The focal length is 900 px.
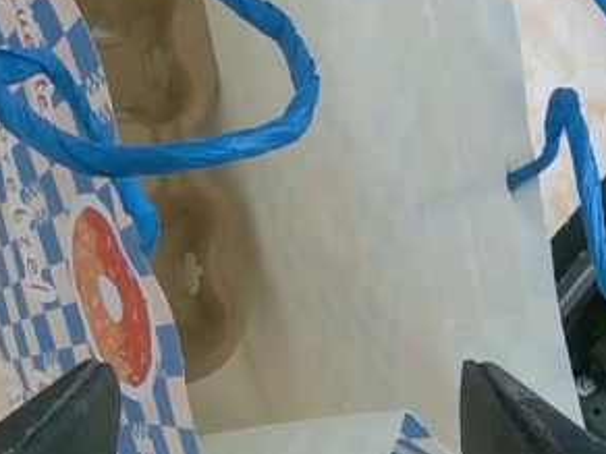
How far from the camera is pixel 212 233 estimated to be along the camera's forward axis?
16.87 inches

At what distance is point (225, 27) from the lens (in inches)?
16.49

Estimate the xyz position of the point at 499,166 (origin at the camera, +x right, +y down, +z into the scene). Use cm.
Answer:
(5.5, -1.7, 25.5)

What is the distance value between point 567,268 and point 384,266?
336 millimetres

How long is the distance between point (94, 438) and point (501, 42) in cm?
17.2

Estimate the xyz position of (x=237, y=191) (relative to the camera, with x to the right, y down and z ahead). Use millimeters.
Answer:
(-31, -16, 427)

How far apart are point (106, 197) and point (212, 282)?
0.232 m

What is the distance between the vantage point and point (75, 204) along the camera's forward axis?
0.218 meters

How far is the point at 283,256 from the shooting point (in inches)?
15.64

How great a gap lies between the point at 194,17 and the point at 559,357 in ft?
0.851

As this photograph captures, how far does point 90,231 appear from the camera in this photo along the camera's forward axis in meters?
0.214

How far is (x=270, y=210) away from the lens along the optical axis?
0.398 metres

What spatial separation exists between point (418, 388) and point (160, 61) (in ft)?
0.760

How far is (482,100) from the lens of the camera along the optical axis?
0.850ft

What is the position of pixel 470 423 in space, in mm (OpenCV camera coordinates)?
(26, 31, 141)

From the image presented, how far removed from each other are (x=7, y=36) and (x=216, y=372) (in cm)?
25.8

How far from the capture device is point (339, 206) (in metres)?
0.343

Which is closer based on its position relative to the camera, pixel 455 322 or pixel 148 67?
pixel 455 322

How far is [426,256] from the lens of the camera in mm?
291
